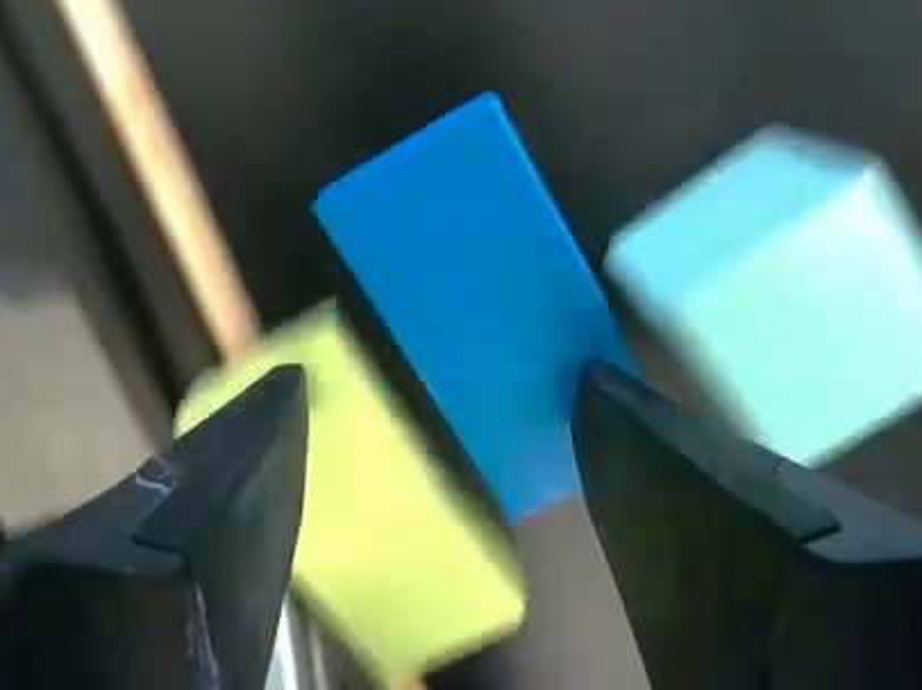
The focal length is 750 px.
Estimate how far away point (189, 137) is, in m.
0.12
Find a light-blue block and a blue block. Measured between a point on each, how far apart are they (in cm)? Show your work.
Light-blue block: pixel (777, 266), depth ≈ 8.9 cm
Blue block: pixel (443, 225), depth ≈ 10.0 cm
Offset in the image plane ≈ 4.0 cm
Depth offset = 10.0 − 8.9 = 1.1 cm
Total distance = √(offset in the image plane² + depth offset²) = √(4.0² + 1.1²) = 4.1 cm
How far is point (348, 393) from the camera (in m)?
0.11
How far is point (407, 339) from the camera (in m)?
0.10
